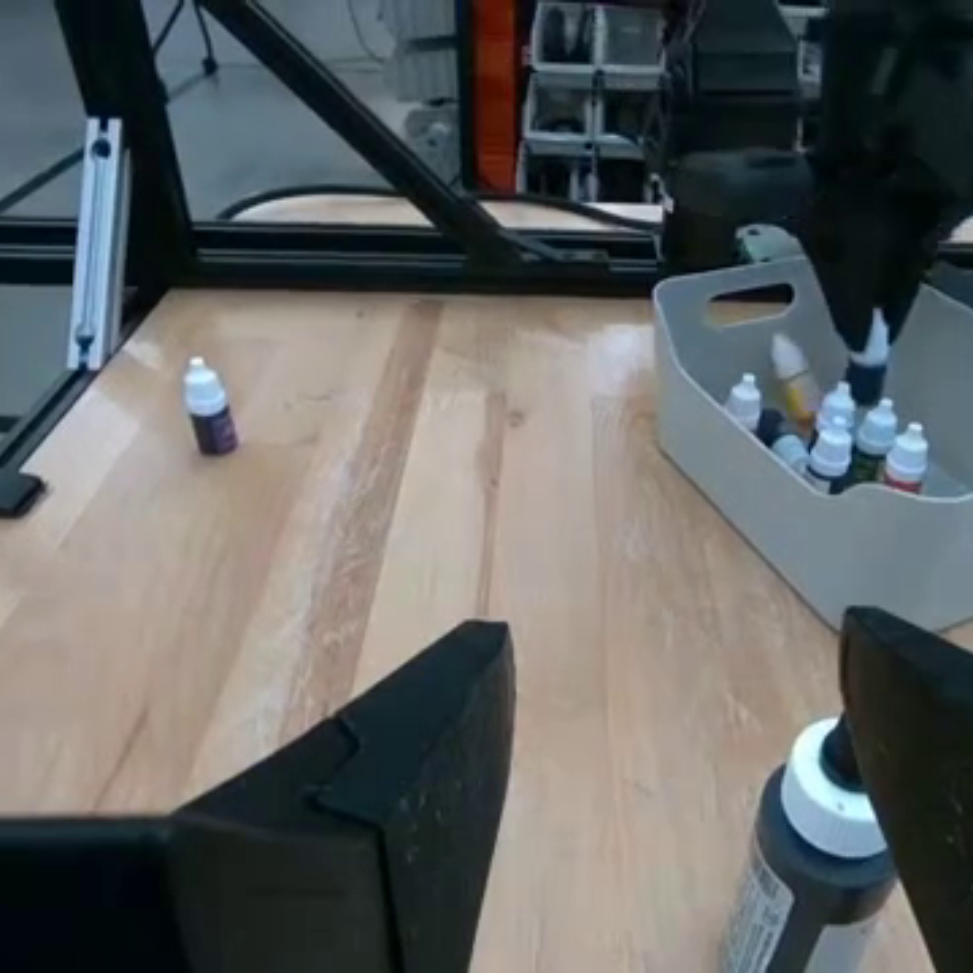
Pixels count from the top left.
gripper-frame offset to the bottle at pixel [812, 839] (millimetres): 36 to the right, then 83 down, then 56 forward
